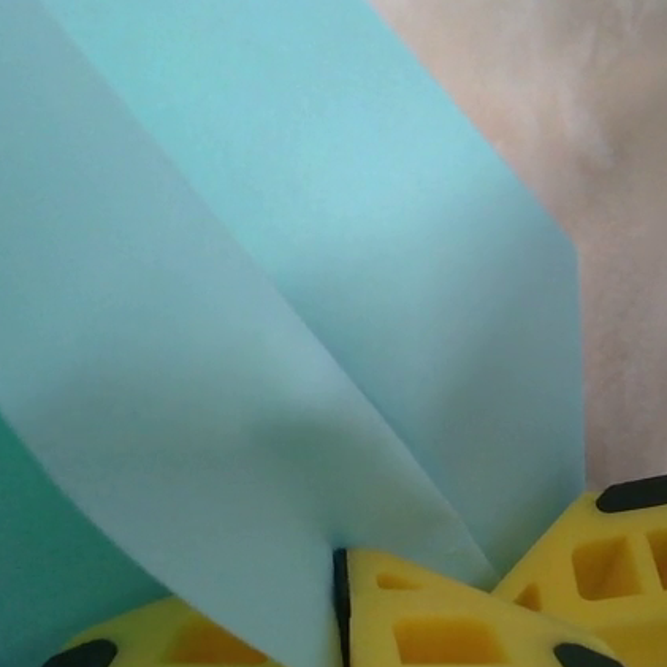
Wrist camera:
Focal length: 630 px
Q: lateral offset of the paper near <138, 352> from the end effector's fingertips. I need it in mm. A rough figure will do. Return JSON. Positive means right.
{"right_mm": -20}
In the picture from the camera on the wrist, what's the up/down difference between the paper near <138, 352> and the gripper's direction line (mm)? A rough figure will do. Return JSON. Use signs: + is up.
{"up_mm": 44}
